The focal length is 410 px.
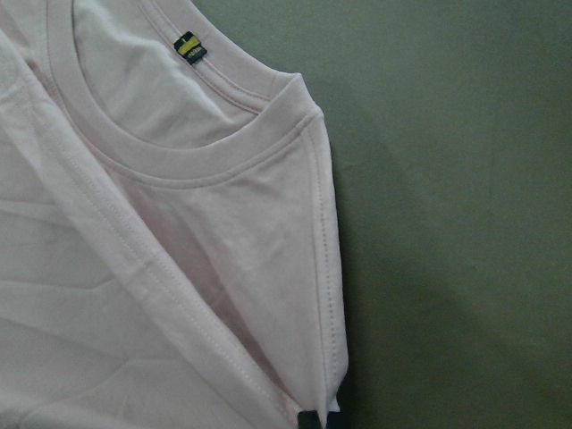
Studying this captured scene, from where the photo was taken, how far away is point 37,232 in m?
0.218

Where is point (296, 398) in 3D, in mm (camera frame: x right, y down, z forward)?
(4, 76, 171)

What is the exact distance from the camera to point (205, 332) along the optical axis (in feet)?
0.594

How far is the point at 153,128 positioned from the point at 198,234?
6.1 cm

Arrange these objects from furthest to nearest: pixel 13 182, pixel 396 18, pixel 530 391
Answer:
pixel 13 182
pixel 396 18
pixel 530 391

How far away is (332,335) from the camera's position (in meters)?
0.163

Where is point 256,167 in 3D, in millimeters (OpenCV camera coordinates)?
(-15, -22, 202)

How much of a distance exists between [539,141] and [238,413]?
178mm

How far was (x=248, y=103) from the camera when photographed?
0.207 metres

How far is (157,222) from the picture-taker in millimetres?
210

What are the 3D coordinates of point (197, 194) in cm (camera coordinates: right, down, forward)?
(-4.5, -0.9, 20.6)

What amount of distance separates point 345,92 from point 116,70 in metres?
0.123

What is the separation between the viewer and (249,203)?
20.2 cm

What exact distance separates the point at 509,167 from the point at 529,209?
0.020 m

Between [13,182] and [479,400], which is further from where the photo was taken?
[13,182]

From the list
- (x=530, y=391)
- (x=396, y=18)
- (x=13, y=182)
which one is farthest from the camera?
(x=13, y=182)

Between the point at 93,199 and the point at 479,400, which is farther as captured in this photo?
the point at 93,199

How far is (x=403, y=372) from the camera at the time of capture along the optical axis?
0.183 metres

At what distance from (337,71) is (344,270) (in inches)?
3.82

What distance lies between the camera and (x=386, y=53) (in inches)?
7.91

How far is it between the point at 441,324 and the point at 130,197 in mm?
163

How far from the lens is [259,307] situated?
0.624 feet
